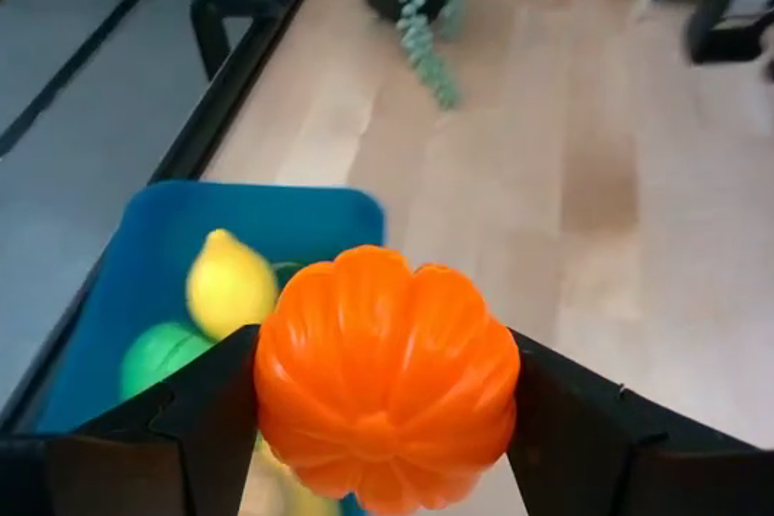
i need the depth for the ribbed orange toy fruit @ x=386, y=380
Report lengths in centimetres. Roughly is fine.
Around 7 cm.

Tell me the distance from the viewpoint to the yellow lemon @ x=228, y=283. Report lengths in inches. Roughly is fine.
Estimated at 9 in.

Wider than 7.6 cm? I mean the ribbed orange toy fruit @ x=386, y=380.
Nope

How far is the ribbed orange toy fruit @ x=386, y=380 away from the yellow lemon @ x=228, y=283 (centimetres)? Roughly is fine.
That's roughly 16 cm.

